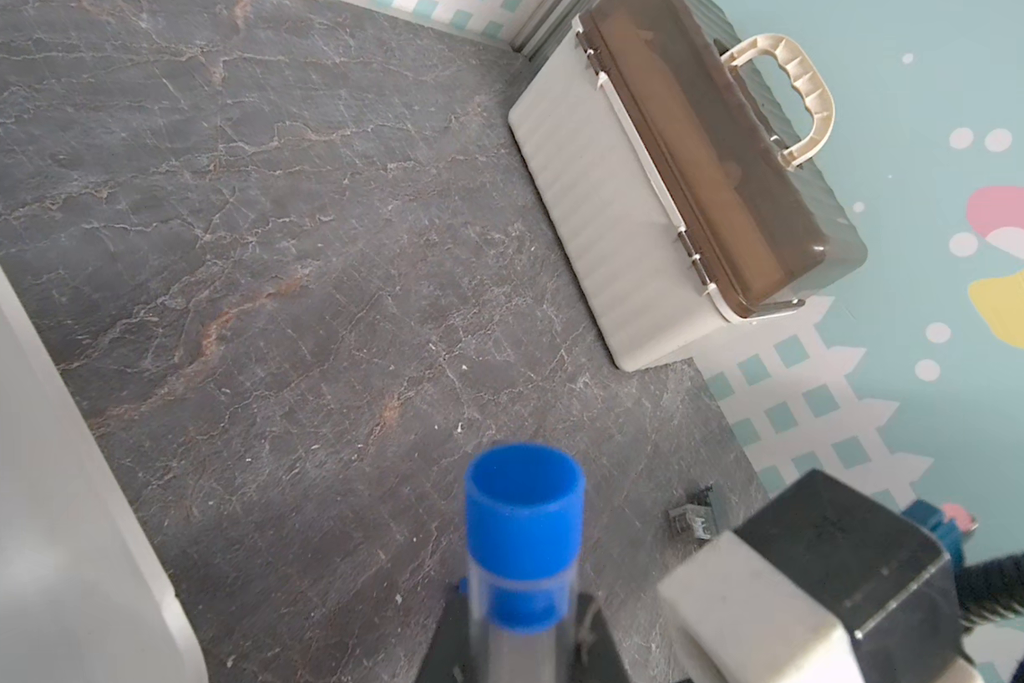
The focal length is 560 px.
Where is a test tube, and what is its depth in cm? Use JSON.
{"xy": [522, 483], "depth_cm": 6.9}
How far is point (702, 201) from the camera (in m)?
0.483
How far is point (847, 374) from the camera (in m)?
0.607
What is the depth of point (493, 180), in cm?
56.4
